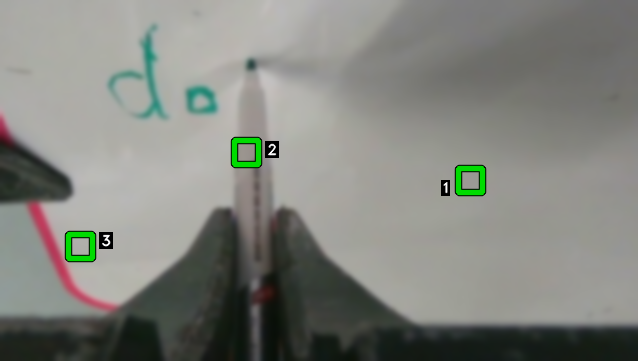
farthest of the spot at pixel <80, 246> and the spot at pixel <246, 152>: spot at pixel <80, 246>
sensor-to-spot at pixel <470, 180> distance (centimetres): 22.2
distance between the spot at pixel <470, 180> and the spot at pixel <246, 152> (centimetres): 11.1
